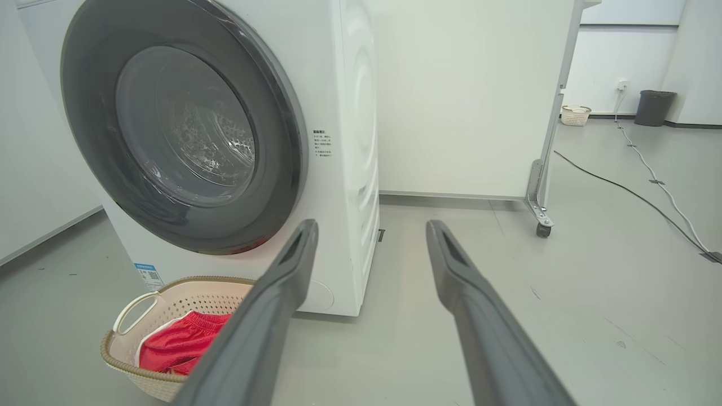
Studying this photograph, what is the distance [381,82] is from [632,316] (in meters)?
0.92

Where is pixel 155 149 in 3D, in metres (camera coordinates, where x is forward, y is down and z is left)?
(0.530, -0.147, 0.397)

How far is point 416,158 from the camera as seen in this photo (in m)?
1.00

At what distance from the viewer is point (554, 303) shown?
669 millimetres

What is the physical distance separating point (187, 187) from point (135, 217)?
121 mm

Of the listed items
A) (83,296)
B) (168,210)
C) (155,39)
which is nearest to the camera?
(155,39)

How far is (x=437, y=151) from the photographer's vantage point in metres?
0.97

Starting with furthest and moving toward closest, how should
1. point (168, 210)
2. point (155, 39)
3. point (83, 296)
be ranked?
1. point (83, 296)
2. point (168, 210)
3. point (155, 39)

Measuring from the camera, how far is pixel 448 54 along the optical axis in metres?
0.81

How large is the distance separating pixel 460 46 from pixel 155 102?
0.78m

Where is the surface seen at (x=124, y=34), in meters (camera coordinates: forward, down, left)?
(0.389, -0.284, 0.348)

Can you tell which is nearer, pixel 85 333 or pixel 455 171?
pixel 85 333

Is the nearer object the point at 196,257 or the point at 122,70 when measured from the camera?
the point at 122,70

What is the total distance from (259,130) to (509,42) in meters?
0.75

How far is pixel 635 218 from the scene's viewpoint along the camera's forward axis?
3.164 ft

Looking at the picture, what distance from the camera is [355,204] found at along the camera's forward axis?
0.55 meters

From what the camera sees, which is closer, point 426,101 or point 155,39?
point 155,39

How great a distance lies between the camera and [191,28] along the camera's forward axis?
0.37 meters

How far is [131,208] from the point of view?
536 millimetres

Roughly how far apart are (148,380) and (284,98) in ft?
1.62

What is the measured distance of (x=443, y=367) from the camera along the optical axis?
0.55m

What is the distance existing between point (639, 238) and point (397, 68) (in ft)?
3.12

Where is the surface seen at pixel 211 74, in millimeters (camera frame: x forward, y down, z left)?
(414, -229, 226)
